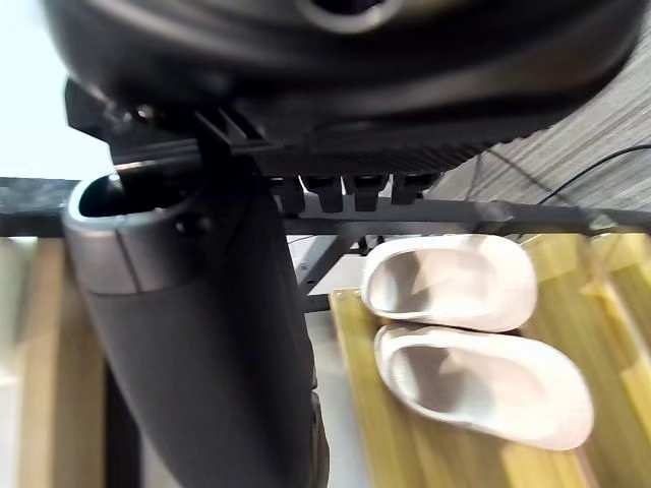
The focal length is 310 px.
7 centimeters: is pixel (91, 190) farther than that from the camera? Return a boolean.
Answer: false
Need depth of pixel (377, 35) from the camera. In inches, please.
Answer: approximately 1.5 inches
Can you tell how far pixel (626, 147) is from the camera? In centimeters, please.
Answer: approximately 54.7 centimeters
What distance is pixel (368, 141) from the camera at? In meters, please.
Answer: approximately 0.053 meters
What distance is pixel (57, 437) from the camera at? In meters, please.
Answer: approximately 0.126 meters
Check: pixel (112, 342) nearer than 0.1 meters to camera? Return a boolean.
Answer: true
